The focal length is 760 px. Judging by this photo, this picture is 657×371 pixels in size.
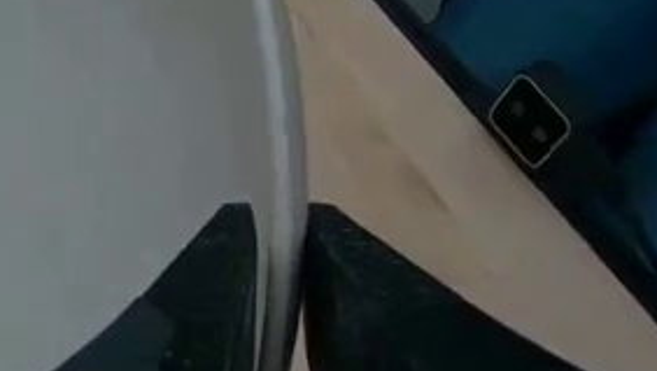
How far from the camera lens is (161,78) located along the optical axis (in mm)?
143

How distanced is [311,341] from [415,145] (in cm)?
36.6

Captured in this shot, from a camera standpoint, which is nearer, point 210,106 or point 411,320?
point 411,320

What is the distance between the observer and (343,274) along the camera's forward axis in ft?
0.28

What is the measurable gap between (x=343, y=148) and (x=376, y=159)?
0.065 feet

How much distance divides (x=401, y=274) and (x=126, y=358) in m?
0.03

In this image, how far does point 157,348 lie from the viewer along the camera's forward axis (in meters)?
0.07

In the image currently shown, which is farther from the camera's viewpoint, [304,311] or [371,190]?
[371,190]

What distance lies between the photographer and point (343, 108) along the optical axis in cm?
46.3

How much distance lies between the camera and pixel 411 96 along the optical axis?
479 mm

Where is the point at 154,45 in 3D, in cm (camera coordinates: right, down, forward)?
(-3.4, -2.7, 14.4)

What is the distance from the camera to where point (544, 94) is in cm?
43.1

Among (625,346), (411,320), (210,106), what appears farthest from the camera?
(625,346)

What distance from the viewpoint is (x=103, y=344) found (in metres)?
0.07

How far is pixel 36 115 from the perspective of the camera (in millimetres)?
166

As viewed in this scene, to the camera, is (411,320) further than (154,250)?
No

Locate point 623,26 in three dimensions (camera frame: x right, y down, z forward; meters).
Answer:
(0.248, -0.136, 0.673)

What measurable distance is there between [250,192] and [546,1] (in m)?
0.60

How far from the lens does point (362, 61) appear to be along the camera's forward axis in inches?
19.09

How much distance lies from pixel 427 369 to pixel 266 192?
0.143 feet

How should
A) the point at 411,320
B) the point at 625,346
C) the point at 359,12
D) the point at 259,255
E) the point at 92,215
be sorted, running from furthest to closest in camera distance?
the point at 359,12, the point at 625,346, the point at 92,215, the point at 259,255, the point at 411,320

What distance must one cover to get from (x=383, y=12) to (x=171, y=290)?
17.94 inches

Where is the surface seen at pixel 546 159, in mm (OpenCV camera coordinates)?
(121, -16, 448)
